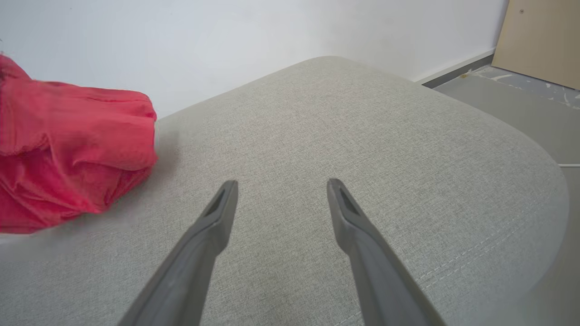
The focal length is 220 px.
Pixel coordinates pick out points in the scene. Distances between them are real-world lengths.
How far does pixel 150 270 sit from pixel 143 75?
1.865ft

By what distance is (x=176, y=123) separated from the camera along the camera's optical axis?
40.3cm

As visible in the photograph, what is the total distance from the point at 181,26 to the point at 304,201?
585 mm

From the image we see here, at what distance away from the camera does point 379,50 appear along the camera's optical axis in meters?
0.74

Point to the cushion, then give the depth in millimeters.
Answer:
(362, 136), 264 millimeters

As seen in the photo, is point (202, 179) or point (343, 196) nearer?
point (343, 196)

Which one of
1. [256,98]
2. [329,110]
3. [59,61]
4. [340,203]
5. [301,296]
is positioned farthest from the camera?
[59,61]

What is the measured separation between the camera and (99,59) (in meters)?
0.52

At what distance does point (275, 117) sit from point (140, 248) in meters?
0.24

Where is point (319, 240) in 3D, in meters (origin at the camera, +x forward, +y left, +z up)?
(0.195, -0.024, -0.055)

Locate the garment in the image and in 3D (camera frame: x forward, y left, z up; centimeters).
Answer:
(68, 150), at (19.7, 20.9, 2.6)

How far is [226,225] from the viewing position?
0.09 meters

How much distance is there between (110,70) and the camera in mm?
537

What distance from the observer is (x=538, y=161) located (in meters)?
0.20

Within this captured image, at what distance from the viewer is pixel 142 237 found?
0.758 ft

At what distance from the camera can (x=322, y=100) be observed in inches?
13.39

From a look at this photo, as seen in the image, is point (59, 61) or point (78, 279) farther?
point (59, 61)

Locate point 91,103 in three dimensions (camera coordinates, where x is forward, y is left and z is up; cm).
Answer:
(24.4, 23.0, 8.6)

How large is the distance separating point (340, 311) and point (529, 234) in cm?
17.1
